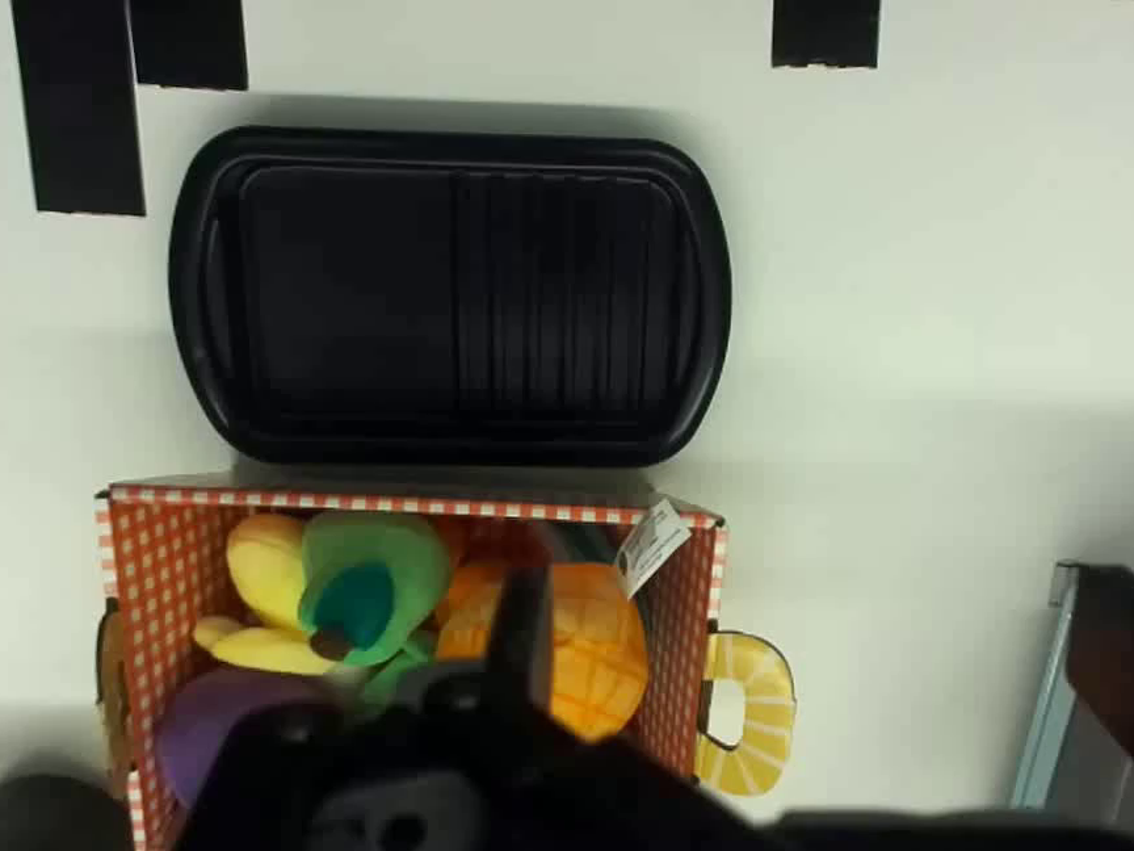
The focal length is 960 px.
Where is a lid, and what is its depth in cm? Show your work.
Location: (450, 290)
Endpoints: (171, 292), (729, 309)
Size in pixels = sqrt((729 - 171)^2 + (309 - 292)^2) = 558 px
Physical size ≈ 25.8 cm
Depth = focal length * physical size / size in pixels = 960 * 25.8 / 558 = 44.4 cm
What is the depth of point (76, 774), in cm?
54.0
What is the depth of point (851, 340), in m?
0.49
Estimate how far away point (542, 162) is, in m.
0.44
